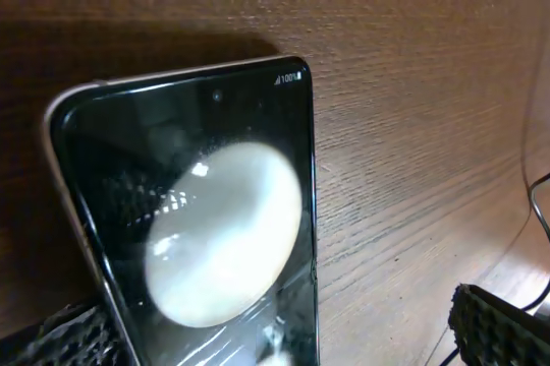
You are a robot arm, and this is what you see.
Operator question: how far should I jog the arm left/right and up/down to center on the phone?
Answer: It needs 28 mm left and 47 mm up.
